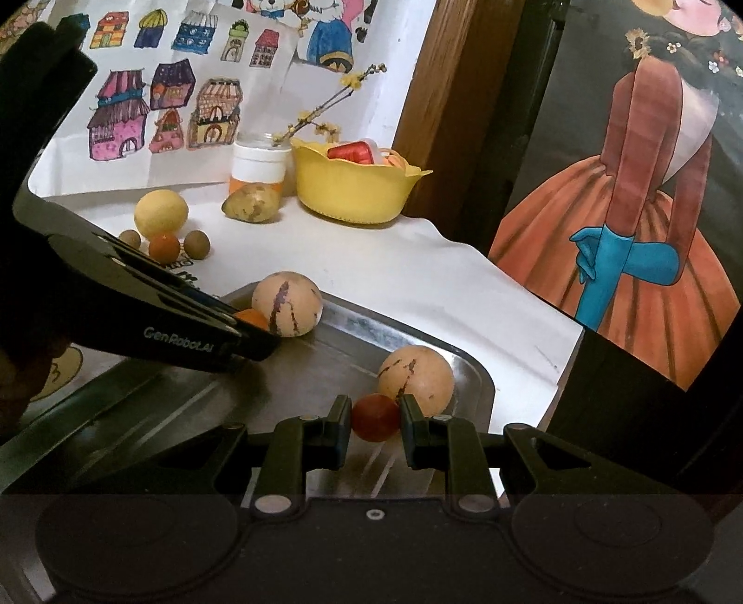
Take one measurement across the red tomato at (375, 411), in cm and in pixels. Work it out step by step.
Physical size ≈ 2.2 cm
Endpoints: (375, 393), (375, 442)
Size in the image = 442 - 393 = 49 px
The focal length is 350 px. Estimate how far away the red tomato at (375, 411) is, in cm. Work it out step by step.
Distance = focal length * physical size / size in the image = 350 * 2.2 / 49 = 15.7 cm
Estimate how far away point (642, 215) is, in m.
0.521
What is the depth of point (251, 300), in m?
0.257
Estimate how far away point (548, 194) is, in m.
0.633
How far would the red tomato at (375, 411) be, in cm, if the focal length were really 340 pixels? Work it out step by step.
Distance = focal length * physical size / size in the image = 340 * 2.2 / 49 = 15.3 cm
